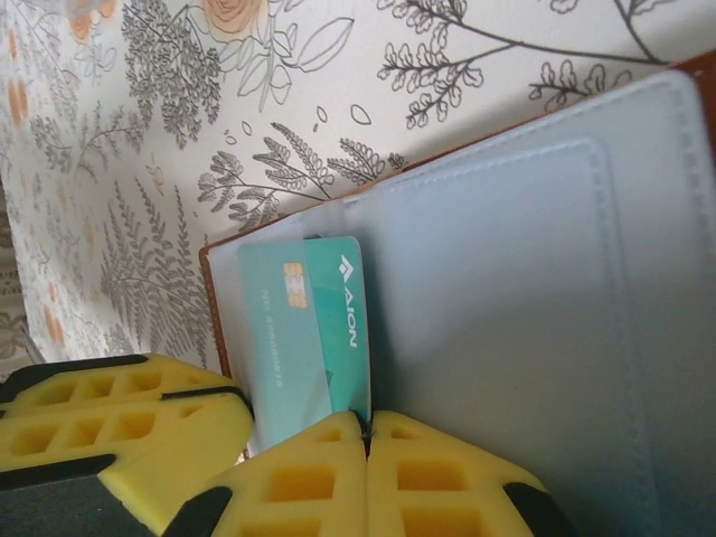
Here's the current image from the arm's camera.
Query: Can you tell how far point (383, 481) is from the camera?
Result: 6.3 cm
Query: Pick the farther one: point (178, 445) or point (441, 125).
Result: Point (178, 445)
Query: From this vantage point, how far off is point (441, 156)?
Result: 8.4 cm
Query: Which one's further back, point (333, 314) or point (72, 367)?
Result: Point (72, 367)
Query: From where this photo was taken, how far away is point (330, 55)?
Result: 10.2 cm
